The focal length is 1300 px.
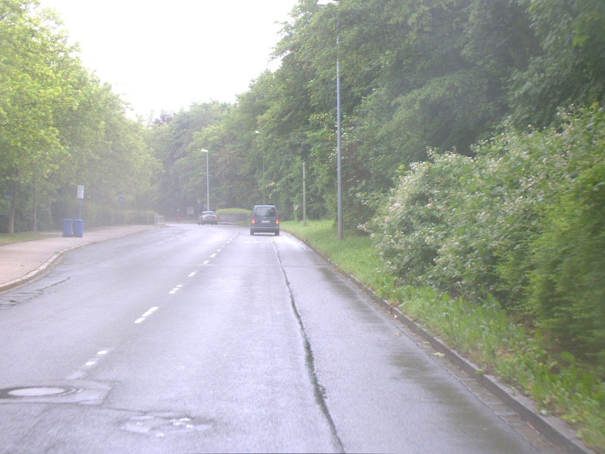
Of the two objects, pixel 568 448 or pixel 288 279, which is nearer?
pixel 568 448

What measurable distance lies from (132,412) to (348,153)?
127 ft

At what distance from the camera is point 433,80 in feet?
129

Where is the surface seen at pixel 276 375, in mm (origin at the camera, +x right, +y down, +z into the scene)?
(-234, 1351, 11845)

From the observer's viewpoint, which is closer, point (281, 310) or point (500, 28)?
point (281, 310)

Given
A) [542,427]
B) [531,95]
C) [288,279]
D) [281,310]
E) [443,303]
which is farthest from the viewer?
[531,95]

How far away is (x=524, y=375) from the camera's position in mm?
10529

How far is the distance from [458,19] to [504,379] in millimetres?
30984

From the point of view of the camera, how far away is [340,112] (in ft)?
170

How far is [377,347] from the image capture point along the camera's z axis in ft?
47.1

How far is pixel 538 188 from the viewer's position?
14303 millimetres

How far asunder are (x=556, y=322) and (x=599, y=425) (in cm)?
352

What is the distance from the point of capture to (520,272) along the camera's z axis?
548 inches

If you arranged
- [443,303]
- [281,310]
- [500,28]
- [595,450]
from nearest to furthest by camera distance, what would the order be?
1. [595,450]
2. [443,303]
3. [281,310]
4. [500,28]

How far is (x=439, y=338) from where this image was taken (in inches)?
579

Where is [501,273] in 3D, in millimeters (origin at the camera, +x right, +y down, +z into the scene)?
(2306, 532, 15041)

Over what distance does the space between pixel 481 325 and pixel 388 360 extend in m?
1.34

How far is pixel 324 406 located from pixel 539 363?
2103 mm

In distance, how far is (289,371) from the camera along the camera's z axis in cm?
1223

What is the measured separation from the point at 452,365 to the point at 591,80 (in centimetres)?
1943

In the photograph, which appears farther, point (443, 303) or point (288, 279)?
point (288, 279)

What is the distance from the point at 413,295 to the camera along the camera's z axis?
1905 cm

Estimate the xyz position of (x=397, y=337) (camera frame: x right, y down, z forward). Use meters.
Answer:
(1.13, 1.32, 15.53)
